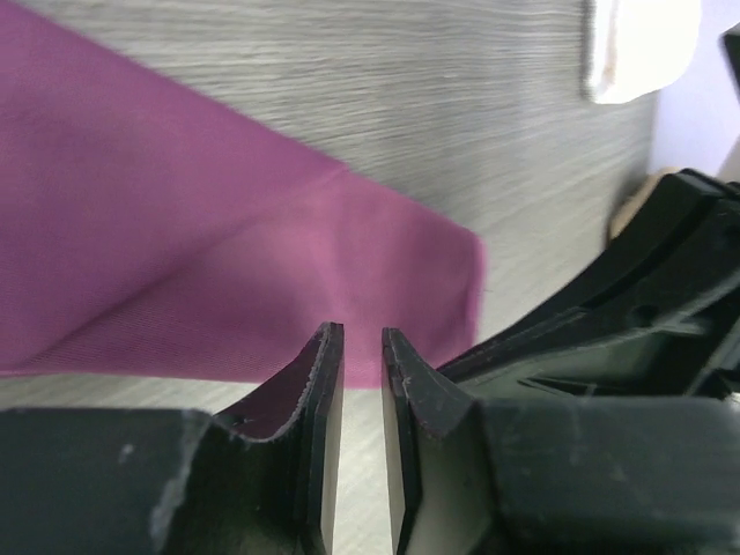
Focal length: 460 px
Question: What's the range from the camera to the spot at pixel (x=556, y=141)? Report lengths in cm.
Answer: 33.7

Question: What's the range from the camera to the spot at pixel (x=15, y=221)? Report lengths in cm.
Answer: 11.2

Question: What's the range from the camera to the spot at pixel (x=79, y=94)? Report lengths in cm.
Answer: 11.7

